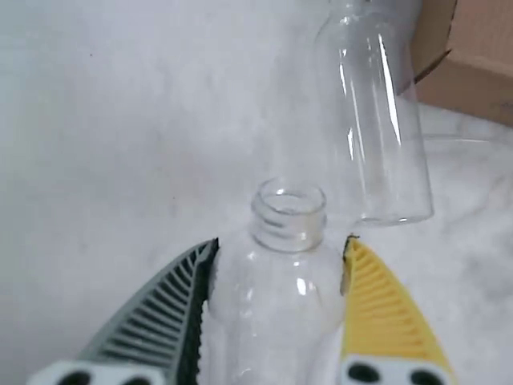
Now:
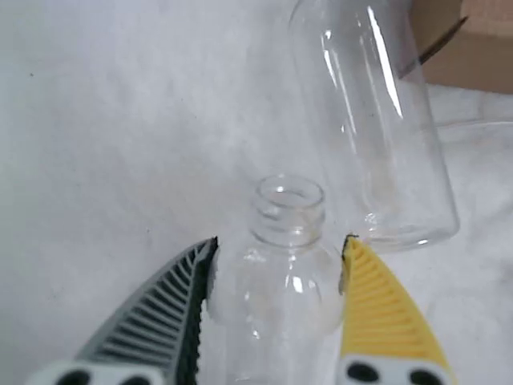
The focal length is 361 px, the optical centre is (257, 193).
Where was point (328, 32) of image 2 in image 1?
[344, 50]
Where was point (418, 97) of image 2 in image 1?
[412, 112]
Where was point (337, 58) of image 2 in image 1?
[349, 72]
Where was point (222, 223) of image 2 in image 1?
[239, 198]
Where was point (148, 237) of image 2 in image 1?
[175, 203]
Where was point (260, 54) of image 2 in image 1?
[286, 63]
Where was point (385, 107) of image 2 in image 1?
[384, 117]
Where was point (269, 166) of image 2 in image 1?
[284, 155]
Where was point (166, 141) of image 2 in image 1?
[200, 125]
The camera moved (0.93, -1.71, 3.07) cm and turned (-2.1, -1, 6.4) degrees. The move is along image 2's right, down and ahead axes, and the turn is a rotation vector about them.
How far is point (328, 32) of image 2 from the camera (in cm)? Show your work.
Match in image 1: (344, 50)
Lens distortion: small
Without the rotation = (344, 50) rotated by (2.1, 1, -6.4) degrees = (335, 24)
Parallax in y = 24 − 32 = -8 px, too small to triangulate
Estimated depth ≈ 15.5 cm
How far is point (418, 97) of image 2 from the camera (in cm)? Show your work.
Match in image 1: (412, 112)
Lens distortion: small
Without the rotation = (412, 112) rotated by (2.1, 1, -6.4) degrees = (410, 80)
Parallax in y = 80 − 97 = -17 px
Pixels from centre = 80 − 193 = -113 px
Depth = (focal length × move down − pixels from centre × move ahead) ÷ parallax = (361 × (-1.71) − (-113) × 3.07) ÷ (-17) = (-617.31 − (-346.91)) ÷ (-17) = -270.4 ÷ (-17) = 15.9 cm
